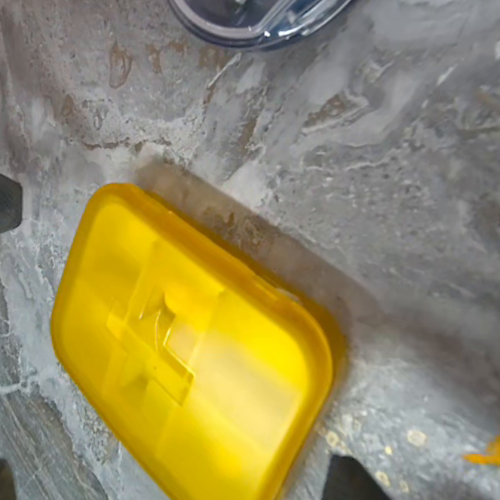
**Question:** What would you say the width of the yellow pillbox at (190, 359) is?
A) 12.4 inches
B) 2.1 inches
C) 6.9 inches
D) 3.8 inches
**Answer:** D

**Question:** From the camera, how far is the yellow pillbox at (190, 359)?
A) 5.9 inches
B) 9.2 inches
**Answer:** A

